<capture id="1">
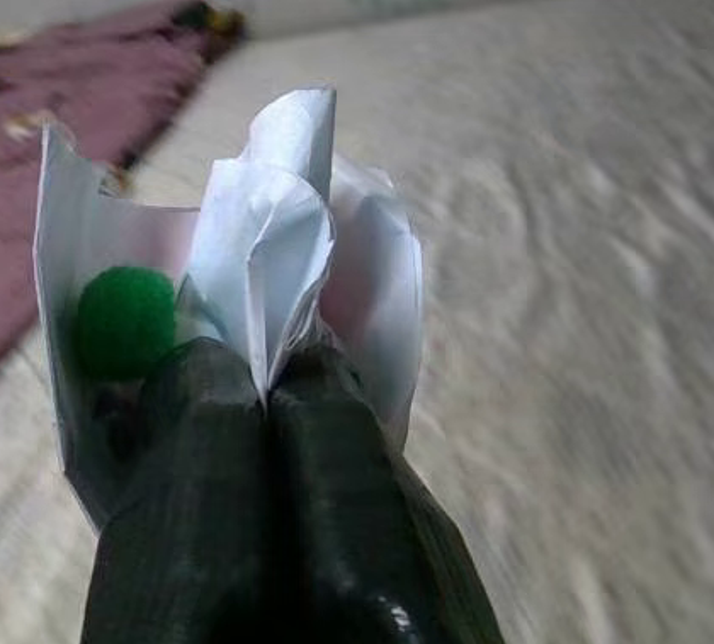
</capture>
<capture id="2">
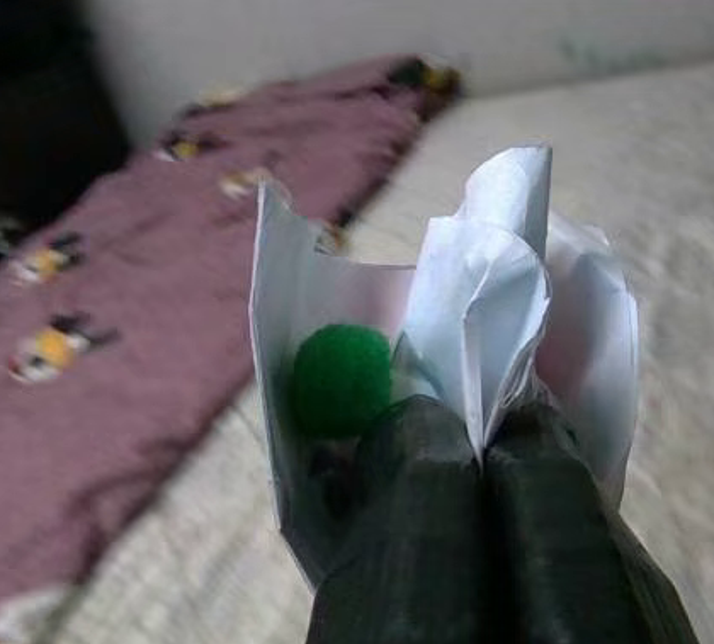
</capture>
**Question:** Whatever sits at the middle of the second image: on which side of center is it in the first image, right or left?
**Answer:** left

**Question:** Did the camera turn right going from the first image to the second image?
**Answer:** no

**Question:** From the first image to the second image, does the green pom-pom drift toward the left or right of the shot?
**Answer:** right

